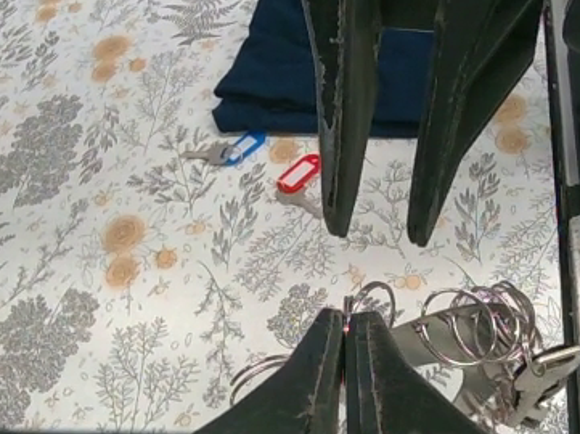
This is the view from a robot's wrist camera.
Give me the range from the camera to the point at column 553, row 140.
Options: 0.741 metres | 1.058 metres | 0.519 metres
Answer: 0.519 metres
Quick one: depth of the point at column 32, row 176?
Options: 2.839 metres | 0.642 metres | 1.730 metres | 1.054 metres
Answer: 0.642 metres
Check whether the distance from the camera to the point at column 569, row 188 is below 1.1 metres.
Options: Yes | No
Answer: Yes
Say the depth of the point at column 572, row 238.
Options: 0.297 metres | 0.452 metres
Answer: 0.452 metres
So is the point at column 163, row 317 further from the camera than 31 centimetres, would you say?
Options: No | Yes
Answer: Yes
